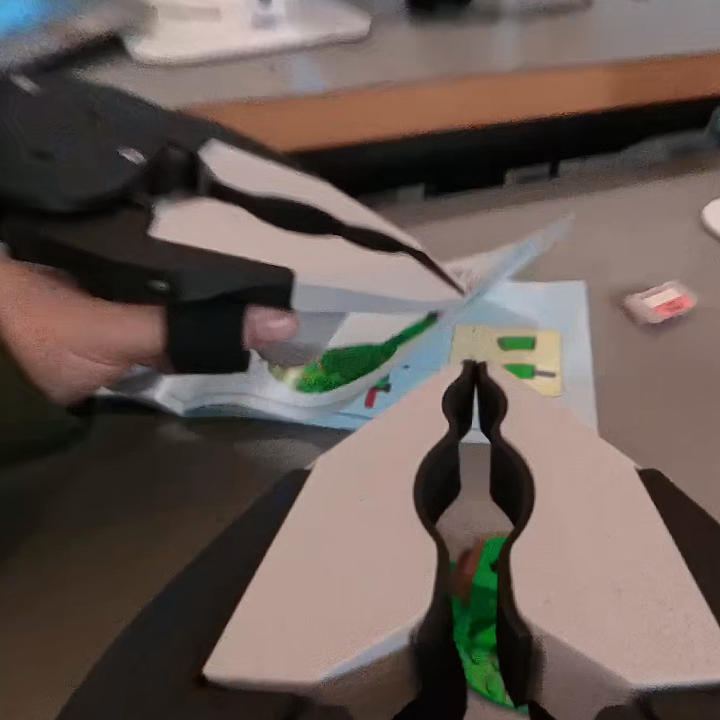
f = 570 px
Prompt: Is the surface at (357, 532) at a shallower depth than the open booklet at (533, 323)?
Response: yes

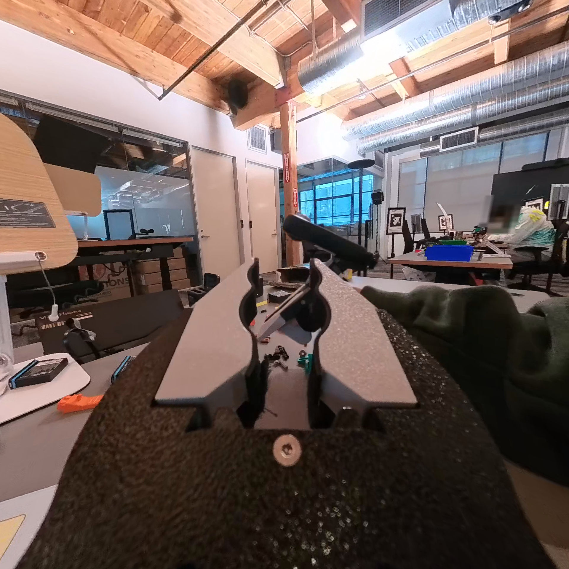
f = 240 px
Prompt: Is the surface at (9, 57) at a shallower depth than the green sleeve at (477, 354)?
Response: no

